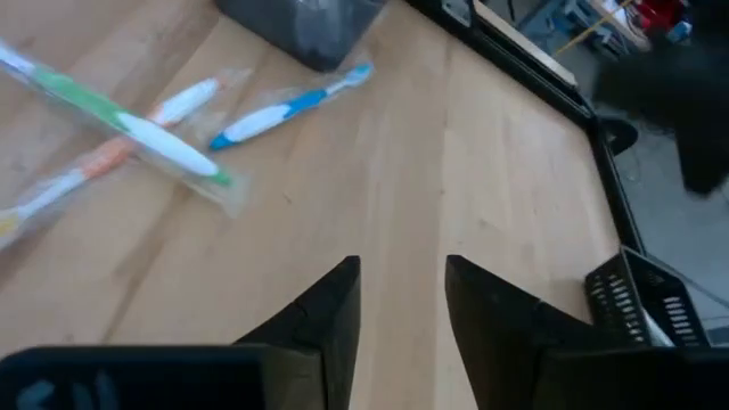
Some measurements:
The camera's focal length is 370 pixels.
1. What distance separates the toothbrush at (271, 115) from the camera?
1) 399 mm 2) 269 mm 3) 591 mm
2
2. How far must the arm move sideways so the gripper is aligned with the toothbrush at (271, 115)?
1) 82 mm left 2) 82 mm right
1
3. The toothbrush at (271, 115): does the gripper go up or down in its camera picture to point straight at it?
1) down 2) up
2
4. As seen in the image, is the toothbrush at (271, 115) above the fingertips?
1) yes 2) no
1
